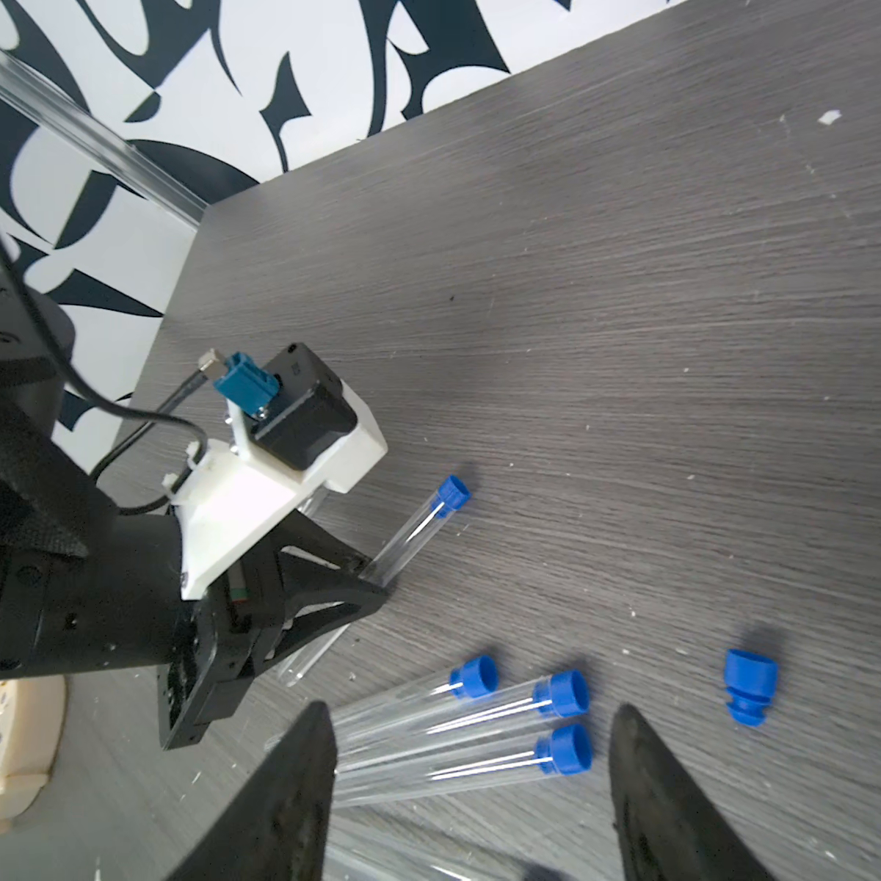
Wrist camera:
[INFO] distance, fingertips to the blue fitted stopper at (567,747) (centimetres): 11.7
